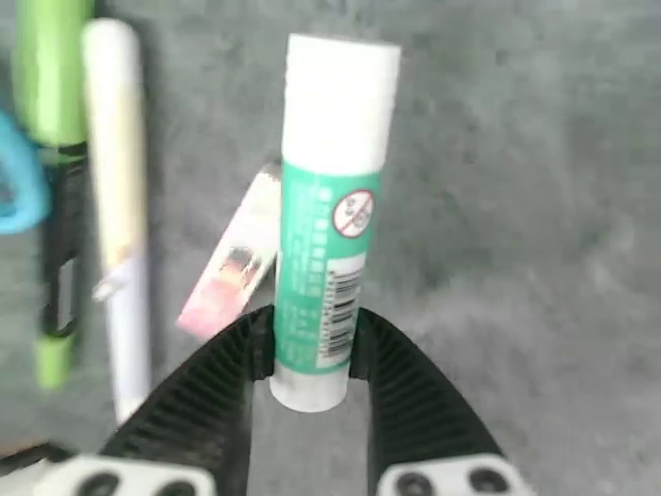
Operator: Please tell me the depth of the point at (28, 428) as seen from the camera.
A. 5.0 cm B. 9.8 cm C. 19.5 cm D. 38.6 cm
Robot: C
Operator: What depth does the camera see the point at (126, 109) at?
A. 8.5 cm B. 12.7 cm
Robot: B
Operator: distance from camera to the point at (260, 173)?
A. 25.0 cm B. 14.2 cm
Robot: B
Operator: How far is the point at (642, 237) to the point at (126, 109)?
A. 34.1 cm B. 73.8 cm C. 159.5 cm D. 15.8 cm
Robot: D
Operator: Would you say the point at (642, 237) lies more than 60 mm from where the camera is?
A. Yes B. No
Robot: A
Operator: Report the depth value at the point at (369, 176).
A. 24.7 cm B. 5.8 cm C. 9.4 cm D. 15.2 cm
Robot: C
